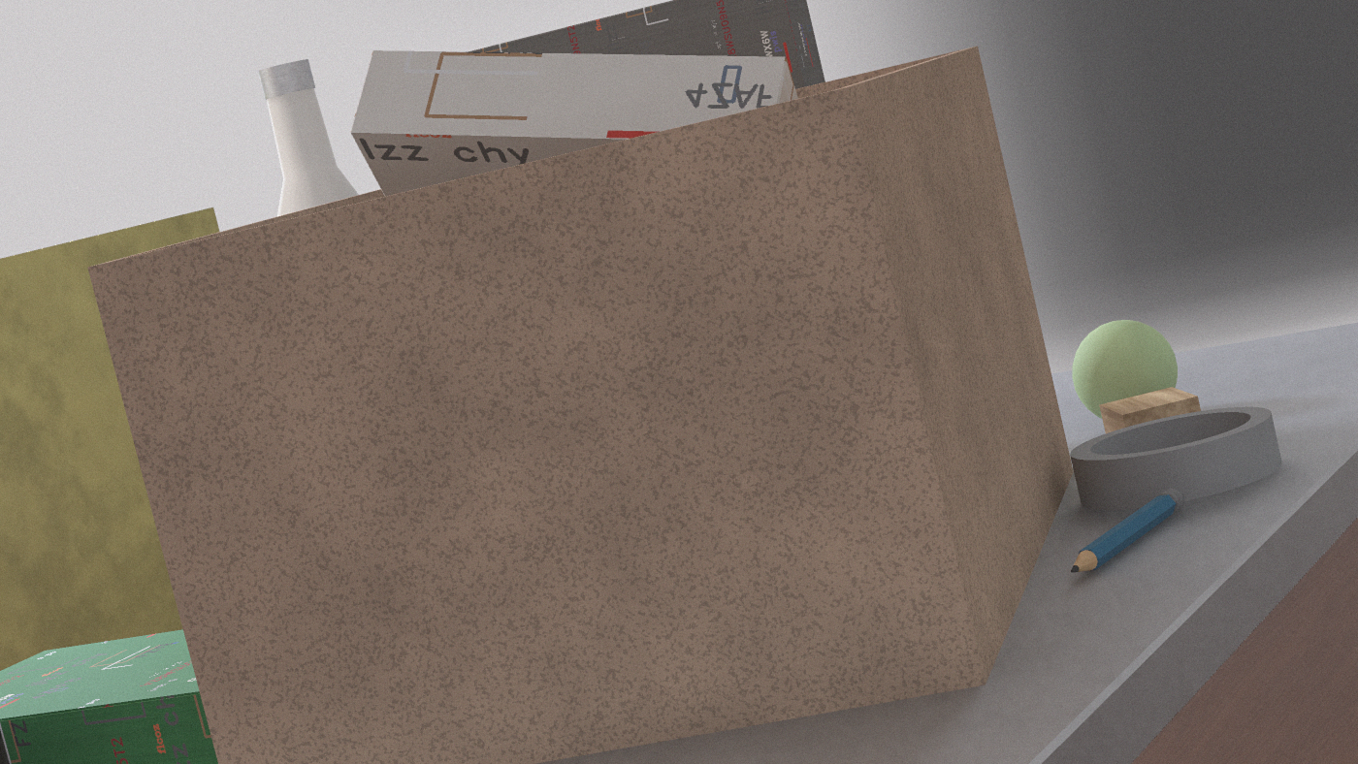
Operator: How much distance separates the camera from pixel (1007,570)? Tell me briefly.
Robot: 105.4 cm from the camera.
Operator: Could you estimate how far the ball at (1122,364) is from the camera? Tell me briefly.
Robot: Looks like 140.7 cm.
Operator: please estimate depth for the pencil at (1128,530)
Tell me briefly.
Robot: Roughly 112.2 cm.
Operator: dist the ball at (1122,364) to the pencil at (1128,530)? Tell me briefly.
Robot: About 29.8 cm apart.
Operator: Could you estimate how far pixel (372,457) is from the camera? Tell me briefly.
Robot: The depth is 98.8 cm.
